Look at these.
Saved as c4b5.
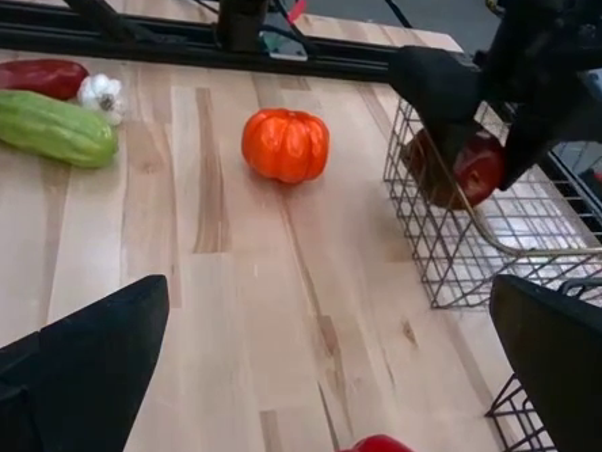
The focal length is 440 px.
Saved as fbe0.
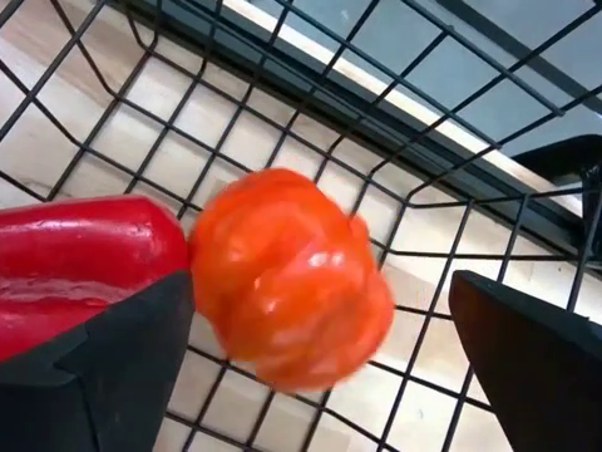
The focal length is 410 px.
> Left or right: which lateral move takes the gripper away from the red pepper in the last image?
right
